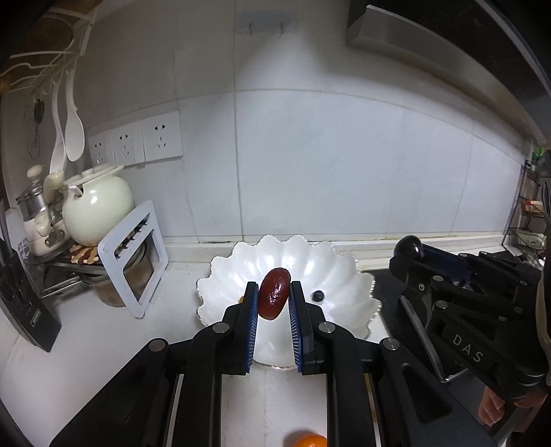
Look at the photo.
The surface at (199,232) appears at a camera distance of 452 mm.
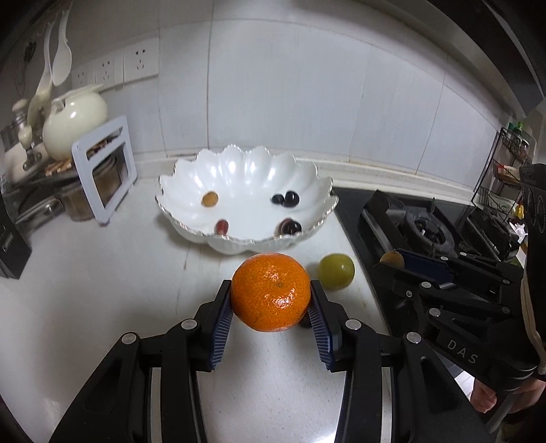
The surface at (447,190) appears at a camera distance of 541 mm.
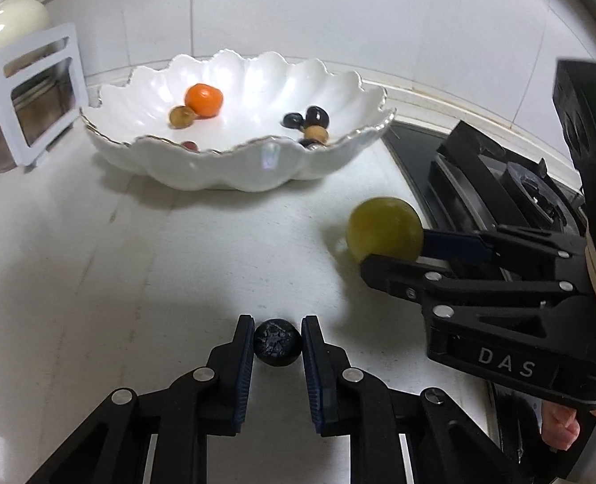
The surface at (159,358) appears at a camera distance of 117 mm.
